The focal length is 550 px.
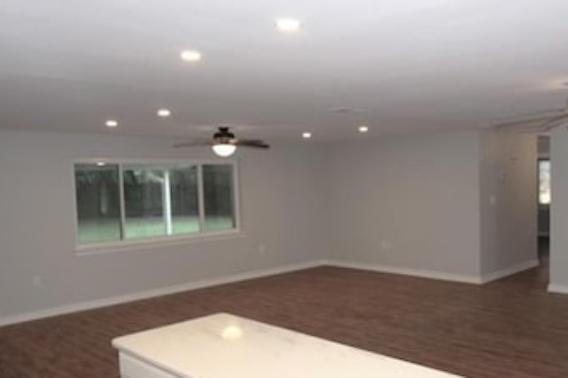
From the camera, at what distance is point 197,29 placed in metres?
2.65

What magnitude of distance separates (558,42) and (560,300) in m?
4.92

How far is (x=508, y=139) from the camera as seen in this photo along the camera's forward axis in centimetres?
825

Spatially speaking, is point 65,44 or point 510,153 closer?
point 65,44

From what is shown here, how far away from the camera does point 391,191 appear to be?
8.99m

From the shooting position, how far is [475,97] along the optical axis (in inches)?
180

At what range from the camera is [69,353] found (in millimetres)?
5718

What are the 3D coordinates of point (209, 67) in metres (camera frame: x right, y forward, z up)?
(-0.42, 3.48, 0.72)

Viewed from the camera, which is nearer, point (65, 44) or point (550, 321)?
point (65, 44)

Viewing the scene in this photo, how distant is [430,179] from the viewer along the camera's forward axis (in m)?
8.38

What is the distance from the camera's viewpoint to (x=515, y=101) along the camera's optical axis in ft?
15.6

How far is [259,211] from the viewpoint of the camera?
369 inches

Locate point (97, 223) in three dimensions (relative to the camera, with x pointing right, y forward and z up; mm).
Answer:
(-2460, 7998, -486)

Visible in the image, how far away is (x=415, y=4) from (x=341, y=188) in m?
7.81

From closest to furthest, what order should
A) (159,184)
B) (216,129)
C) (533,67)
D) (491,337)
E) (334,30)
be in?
1. (334,30)
2. (533,67)
3. (491,337)
4. (216,129)
5. (159,184)

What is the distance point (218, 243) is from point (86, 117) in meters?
3.38

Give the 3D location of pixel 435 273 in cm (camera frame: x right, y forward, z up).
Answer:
(239, 835, -133)

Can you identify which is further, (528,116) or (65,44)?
(528,116)

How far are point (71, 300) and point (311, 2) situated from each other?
642 cm

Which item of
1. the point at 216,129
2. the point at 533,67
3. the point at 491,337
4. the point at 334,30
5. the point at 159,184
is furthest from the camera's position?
the point at 159,184

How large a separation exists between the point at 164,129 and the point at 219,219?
7.44ft

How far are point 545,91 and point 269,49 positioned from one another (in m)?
2.46

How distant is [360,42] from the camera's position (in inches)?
109
